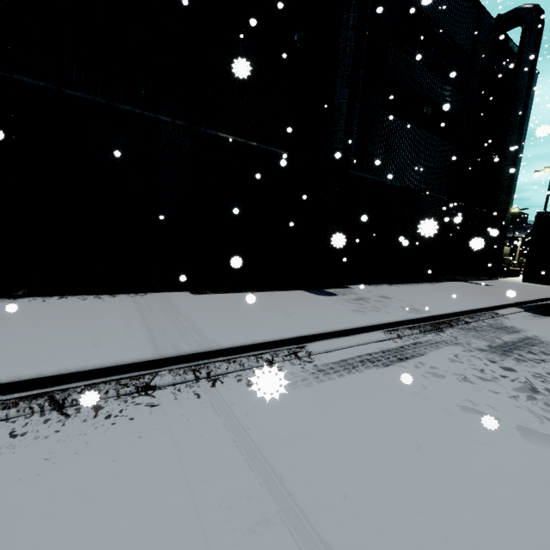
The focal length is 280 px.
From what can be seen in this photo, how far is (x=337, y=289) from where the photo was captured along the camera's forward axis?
37.3ft

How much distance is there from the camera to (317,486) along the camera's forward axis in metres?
2.48

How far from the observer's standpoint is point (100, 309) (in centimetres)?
614

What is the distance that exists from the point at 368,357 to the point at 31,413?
5.11 metres

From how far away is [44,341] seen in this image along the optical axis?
4.30 meters

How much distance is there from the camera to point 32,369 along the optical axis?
11.3ft

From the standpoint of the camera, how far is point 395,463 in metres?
2.82

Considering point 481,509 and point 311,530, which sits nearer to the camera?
point 311,530

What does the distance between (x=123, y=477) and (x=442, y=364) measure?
5433 mm

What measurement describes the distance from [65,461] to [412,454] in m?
3.42

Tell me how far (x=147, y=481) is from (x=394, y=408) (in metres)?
3.07

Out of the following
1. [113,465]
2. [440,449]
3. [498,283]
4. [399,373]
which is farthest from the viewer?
[498,283]

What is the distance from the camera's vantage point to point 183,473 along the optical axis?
8.19 feet

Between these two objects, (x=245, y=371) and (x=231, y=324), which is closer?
(x=245, y=371)

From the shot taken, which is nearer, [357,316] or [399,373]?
[399,373]

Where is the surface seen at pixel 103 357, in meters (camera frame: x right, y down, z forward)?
(-2.42, 1.17, 3.88)

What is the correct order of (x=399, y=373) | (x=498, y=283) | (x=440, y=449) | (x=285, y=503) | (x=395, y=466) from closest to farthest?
1. (x=285, y=503)
2. (x=395, y=466)
3. (x=440, y=449)
4. (x=399, y=373)
5. (x=498, y=283)

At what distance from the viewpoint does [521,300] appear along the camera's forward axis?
12227 millimetres

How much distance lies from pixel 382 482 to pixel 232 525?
56.1 inches

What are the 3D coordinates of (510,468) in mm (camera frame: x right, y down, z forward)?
(2439, 2011, 2854)

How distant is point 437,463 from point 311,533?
63.6 inches

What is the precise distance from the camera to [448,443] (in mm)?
3158

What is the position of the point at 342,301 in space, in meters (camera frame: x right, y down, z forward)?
(2.24, 0.87, 9.12)
